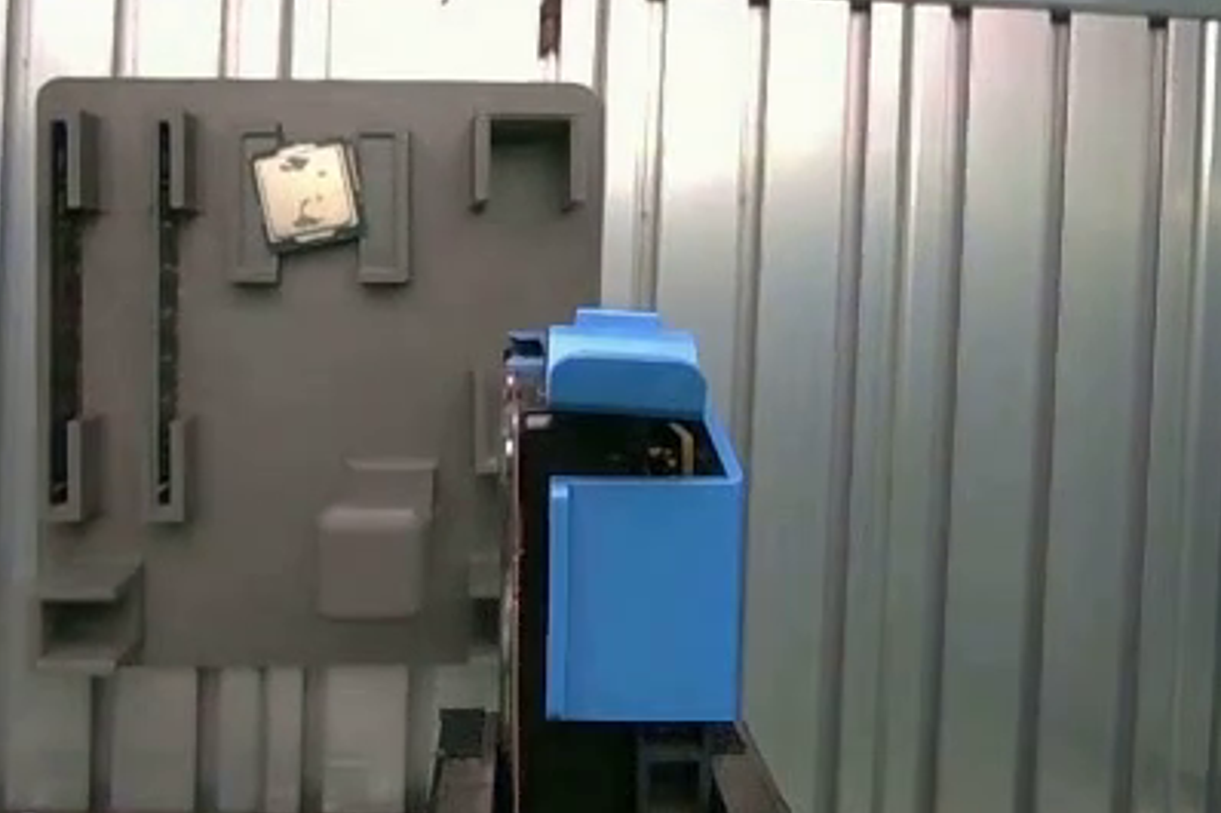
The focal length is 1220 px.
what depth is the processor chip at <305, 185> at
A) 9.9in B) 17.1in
B) 17.1in

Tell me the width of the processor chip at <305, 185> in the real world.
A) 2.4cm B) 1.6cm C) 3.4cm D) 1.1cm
C) 3.4cm

